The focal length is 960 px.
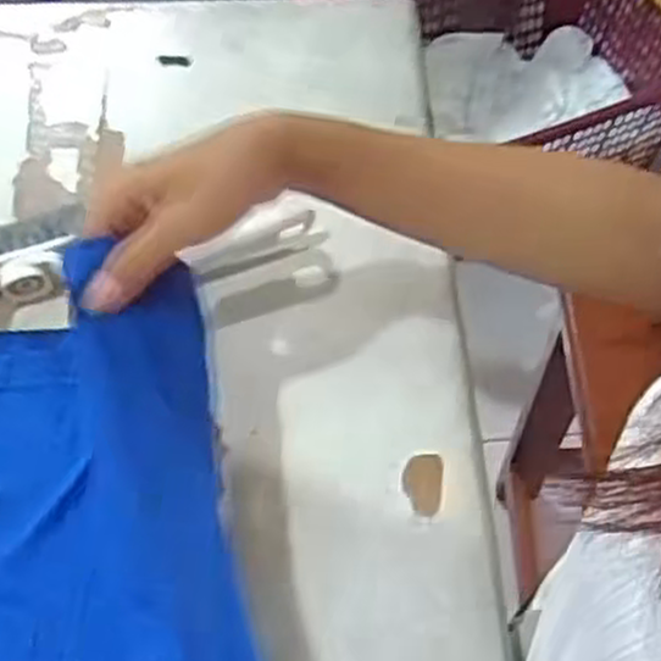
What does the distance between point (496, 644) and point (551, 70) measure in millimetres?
1384

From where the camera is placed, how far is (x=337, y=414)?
529mm

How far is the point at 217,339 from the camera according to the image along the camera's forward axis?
0.558 m

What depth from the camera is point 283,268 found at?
583mm

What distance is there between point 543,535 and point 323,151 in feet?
2.946

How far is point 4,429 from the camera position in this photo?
53.0 cm

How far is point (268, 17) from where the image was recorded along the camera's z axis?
681 mm

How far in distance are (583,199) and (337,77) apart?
0.292 meters

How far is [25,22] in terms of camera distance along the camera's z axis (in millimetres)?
690

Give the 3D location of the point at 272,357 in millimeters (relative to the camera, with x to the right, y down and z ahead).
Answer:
(-32, 17, 557)

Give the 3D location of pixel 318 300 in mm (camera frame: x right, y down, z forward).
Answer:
(-6, -17, 579)

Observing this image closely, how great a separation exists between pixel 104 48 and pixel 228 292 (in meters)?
0.221

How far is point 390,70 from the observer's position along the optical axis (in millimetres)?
689

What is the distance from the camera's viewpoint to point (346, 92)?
68.8cm

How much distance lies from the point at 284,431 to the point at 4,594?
0.163 m

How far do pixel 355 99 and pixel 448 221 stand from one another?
0.884ft

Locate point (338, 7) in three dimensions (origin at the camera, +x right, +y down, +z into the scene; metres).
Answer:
(0.007, -0.221, 0.685)

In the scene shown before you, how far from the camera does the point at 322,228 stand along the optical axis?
58.9cm
